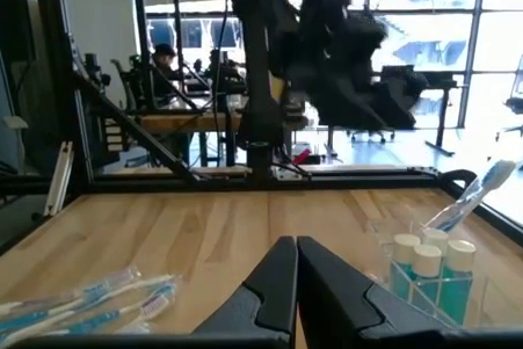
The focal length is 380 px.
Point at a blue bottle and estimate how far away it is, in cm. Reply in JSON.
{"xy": [459, 253], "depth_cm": 32.1}
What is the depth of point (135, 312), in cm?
39.2
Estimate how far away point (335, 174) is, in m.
0.81
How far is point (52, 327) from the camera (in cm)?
36.8
